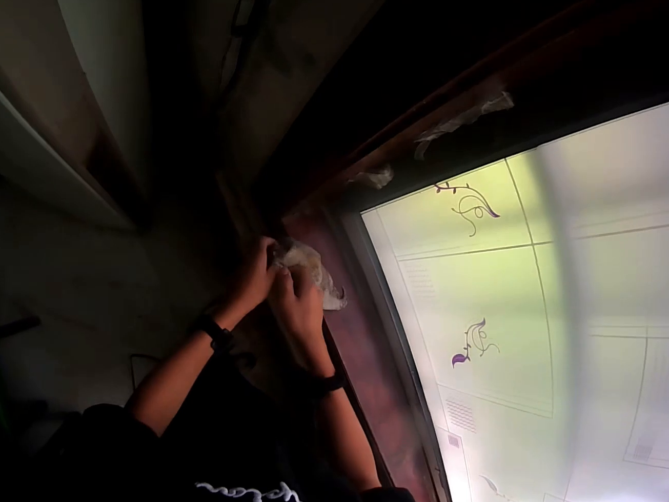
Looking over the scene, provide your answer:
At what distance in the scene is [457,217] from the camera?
36.2 centimetres

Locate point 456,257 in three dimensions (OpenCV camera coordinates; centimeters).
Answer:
(15.9, 0.8, 38.6)

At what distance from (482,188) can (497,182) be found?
0.023 m

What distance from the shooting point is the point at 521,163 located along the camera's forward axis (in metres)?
0.271

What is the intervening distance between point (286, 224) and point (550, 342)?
457 mm

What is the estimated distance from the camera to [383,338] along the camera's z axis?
59.1 centimetres

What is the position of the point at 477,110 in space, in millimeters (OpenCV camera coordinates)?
(135, -129, 249)

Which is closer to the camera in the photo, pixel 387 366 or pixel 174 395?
pixel 174 395

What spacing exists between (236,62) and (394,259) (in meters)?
0.390

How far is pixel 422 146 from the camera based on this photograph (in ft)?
1.108

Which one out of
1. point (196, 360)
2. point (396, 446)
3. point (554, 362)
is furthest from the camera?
point (396, 446)

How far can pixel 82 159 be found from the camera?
1.402 feet

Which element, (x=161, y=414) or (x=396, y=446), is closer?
(x=161, y=414)

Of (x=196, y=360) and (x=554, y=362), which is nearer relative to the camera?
(x=554, y=362)

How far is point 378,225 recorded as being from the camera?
20.20 inches

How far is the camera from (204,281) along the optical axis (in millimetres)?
1307

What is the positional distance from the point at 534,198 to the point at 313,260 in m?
0.358

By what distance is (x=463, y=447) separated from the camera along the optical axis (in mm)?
486

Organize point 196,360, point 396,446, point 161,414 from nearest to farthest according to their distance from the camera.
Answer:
point 161,414
point 196,360
point 396,446

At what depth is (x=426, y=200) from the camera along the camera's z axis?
0.401 metres

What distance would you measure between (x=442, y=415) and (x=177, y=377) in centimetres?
47.9

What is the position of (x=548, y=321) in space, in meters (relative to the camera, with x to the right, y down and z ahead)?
(0.244, 0.076, 0.287)

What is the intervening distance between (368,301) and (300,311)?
0.185 meters
